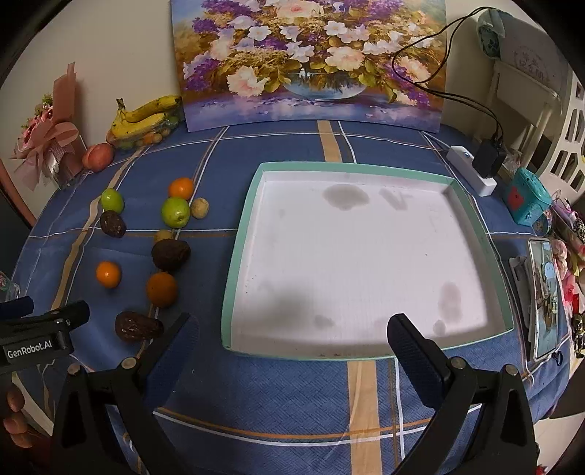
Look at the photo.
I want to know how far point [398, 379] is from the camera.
about 15.7 centimetres
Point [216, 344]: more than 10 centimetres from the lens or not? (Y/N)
Y
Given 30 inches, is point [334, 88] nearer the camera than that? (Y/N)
Y
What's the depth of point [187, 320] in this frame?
about 8.9 centimetres
